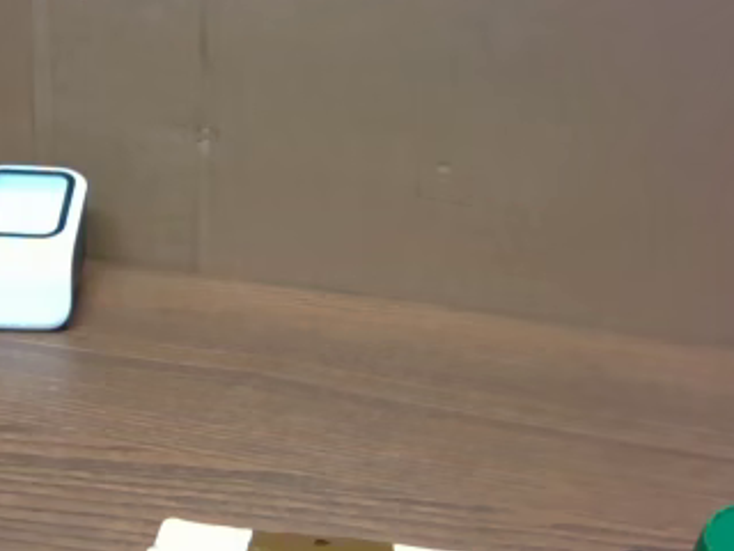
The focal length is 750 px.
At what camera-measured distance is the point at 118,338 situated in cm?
51.3

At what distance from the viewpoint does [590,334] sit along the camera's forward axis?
0.624m

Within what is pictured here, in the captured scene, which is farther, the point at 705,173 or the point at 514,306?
the point at 514,306

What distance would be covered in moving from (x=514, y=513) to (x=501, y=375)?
15.0 centimetres

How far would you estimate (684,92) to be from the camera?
1.850ft

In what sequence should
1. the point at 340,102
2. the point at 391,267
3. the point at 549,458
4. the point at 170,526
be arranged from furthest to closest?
the point at 391,267 → the point at 340,102 → the point at 549,458 → the point at 170,526

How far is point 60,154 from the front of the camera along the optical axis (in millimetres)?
612

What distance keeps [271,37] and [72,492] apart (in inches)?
14.40

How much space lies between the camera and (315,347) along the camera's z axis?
0.542 m

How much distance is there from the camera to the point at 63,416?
418mm

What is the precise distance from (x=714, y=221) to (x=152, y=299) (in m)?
0.427

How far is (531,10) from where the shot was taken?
550 millimetres

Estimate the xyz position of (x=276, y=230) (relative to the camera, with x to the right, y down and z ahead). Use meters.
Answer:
(-0.077, -0.037, 0.622)

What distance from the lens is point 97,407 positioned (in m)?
0.431

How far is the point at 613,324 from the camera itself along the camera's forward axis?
2.067 feet

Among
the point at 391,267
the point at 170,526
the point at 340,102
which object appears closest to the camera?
the point at 170,526

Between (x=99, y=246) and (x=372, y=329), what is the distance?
0.257 metres

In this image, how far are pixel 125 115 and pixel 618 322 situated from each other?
43.1 centimetres

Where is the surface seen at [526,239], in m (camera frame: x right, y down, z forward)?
(0.120, -0.027, 0.610)

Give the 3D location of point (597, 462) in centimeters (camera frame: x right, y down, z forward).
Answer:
(13.2, 11.0, 45.5)

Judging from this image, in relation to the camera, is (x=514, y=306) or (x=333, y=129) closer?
(x=333, y=129)

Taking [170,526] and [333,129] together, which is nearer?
[170,526]

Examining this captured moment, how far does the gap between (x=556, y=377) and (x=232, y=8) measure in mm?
358
